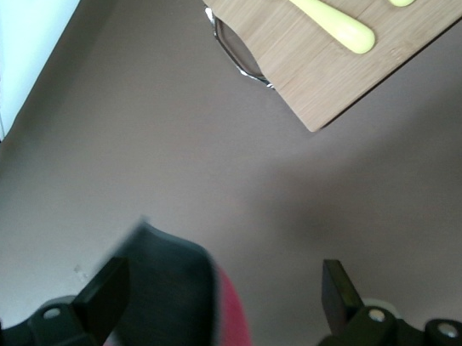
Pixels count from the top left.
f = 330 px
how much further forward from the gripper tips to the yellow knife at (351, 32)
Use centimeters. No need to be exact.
13 centimeters along the approach axis.
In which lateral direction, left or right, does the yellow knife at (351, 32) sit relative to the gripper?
Right, I think.
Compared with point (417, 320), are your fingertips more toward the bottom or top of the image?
The fingertips are closer to the top edge than point (417, 320).
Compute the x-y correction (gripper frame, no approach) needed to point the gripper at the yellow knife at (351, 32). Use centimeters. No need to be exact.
It's 10 centimeters to the right and 14 centimeters up in the gripper's frame.
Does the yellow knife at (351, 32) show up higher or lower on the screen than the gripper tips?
In the 2D image, the yellow knife at (351, 32) appears higher than the gripper tips.
